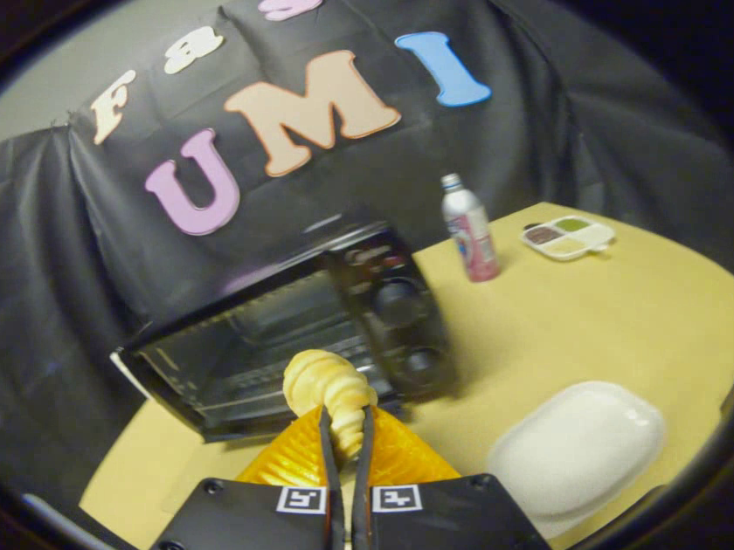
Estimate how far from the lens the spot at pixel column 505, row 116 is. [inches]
About 23.7 inches.
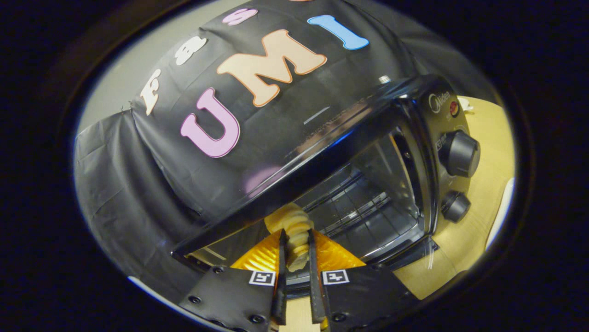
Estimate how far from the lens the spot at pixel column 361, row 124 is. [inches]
About 2.6 inches.
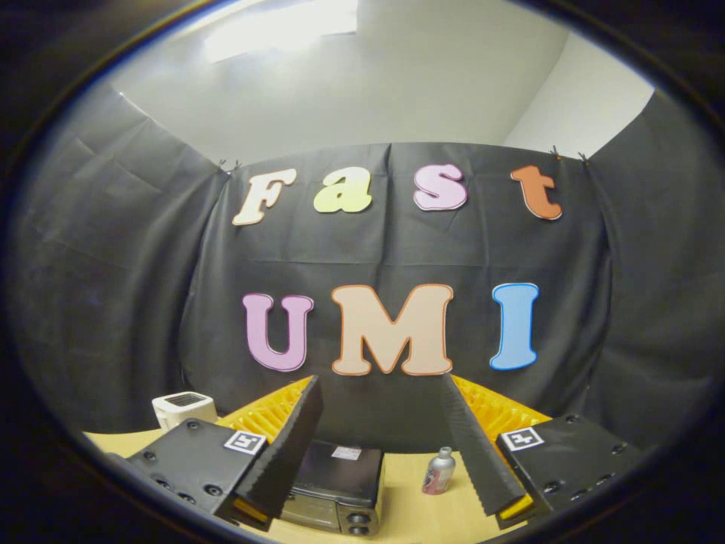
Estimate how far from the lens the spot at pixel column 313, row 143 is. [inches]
About 86.7 inches.
